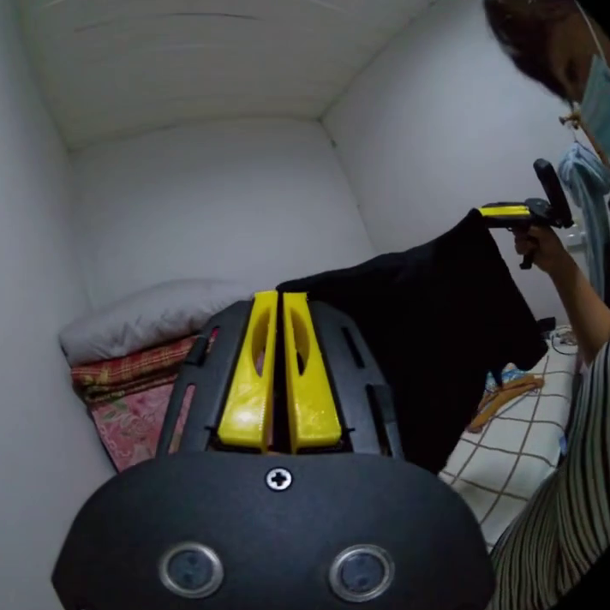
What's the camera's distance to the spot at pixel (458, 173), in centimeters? about 113.1cm
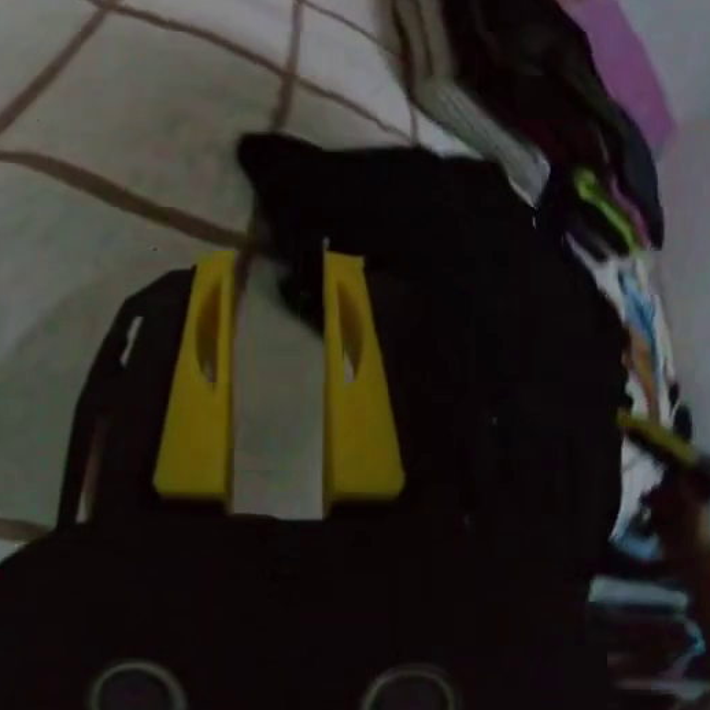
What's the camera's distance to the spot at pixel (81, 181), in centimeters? about 16.5cm
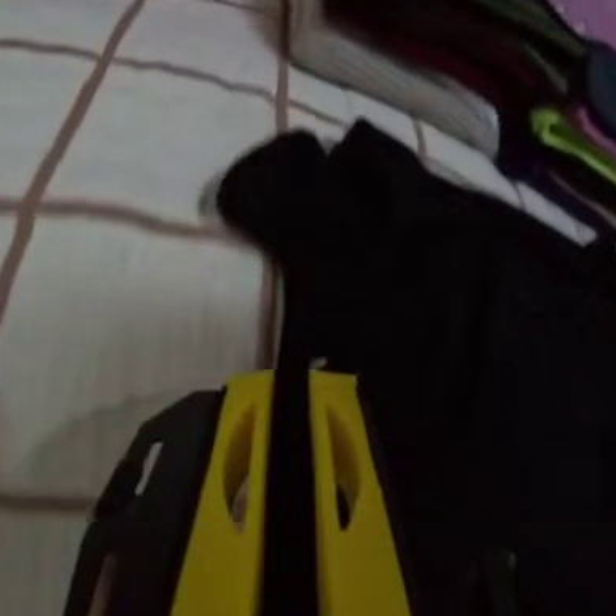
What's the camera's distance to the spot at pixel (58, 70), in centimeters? about 33.5cm
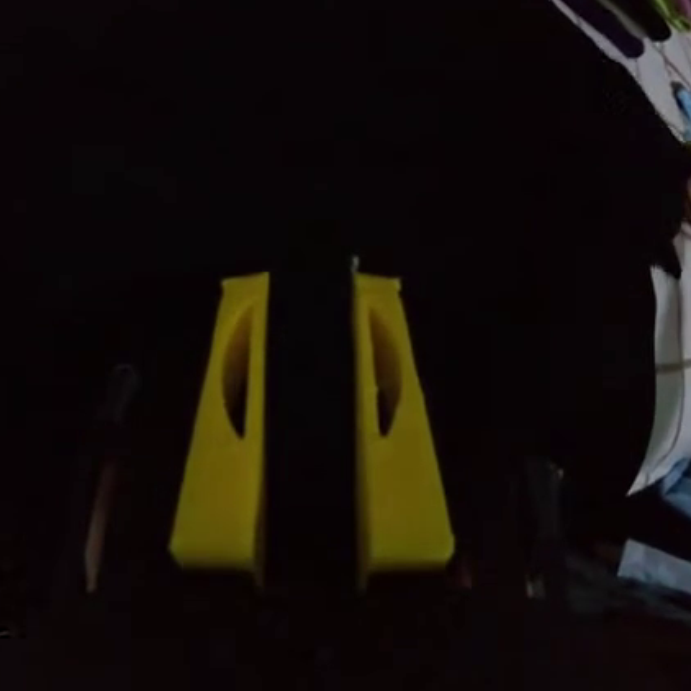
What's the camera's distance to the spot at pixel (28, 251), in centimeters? about 17.4cm
